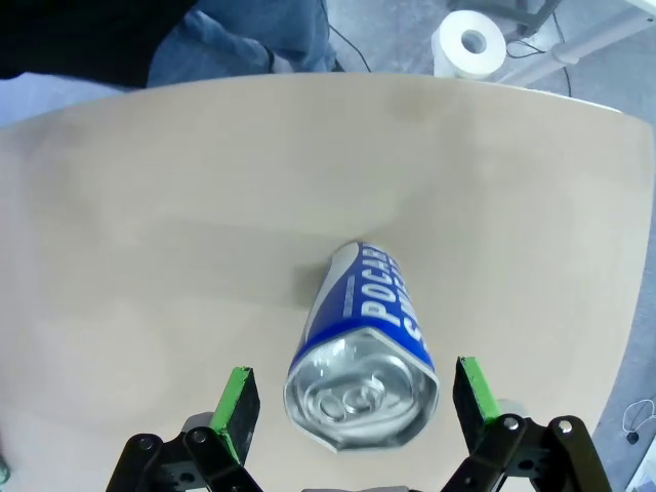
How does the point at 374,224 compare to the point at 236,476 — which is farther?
the point at 374,224

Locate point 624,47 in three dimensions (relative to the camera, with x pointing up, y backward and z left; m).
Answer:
(0.804, -0.954, -1.126)

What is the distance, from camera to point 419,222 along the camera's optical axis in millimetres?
231

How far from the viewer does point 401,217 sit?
0.230 metres

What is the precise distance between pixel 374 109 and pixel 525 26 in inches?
47.43

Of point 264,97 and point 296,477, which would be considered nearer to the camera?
point 264,97

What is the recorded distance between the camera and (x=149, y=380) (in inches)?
10.08

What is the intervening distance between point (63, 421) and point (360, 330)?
364 mm

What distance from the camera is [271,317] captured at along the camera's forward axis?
0.241m

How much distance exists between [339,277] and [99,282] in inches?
7.44

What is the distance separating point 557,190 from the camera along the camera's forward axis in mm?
217

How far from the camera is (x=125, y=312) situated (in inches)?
9.59

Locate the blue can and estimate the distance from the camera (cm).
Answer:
(362,353), 11.5 cm

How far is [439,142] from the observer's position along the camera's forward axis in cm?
21.6

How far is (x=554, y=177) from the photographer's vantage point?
0.215m

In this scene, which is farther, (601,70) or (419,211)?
(601,70)

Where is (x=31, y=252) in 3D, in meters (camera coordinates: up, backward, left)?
(0.002, -0.241, 0.254)
